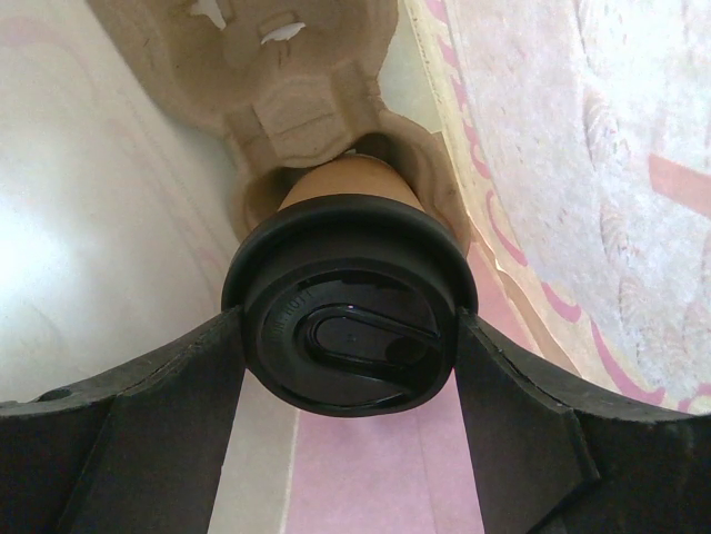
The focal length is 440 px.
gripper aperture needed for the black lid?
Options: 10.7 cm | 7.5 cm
7.5 cm
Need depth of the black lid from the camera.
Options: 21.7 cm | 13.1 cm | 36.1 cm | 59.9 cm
13.1 cm
